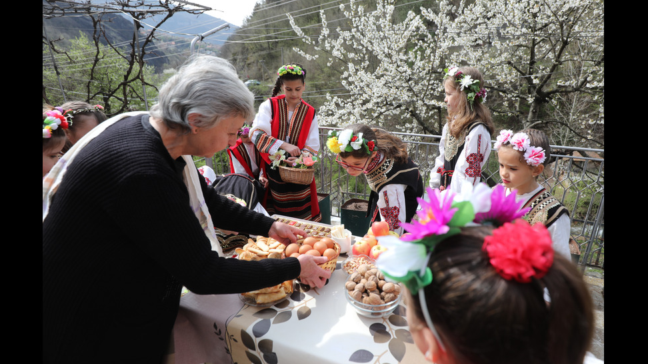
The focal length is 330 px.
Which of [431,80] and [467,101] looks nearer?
[467,101]

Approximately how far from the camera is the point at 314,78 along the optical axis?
15.3 meters

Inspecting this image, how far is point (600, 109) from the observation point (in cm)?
734

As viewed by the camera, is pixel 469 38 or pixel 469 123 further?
pixel 469 38

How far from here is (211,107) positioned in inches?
49.4

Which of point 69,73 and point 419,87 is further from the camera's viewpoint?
point 69,73

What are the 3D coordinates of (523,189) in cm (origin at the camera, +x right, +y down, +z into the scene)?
(131, 5, 217)

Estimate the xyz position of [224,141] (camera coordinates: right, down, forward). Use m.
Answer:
(-0.42, -0.17, 1.39)

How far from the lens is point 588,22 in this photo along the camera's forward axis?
22.9 feet

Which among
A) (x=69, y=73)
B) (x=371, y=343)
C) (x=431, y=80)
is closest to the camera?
(x=371, y=343)

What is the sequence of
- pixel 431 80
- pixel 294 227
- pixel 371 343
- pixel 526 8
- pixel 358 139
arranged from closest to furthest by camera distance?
pixel 371 343 → pixel 294 227 → pixel 358 139 → pixel 526 8 → pixel 431 80

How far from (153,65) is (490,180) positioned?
27.1 m

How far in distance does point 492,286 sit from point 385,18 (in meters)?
10.8

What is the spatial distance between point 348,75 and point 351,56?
1079mm

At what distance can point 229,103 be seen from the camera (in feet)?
4.25

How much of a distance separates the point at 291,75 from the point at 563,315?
323 centimetres

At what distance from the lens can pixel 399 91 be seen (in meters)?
9.42

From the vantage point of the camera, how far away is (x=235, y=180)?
299 cm

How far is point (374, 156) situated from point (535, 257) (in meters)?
2.05

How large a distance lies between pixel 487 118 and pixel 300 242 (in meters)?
2.24

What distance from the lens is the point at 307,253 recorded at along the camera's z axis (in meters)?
1.73

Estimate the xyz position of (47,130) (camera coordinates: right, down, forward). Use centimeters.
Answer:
(-162, -30, 192)

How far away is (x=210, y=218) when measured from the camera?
5.43 ft
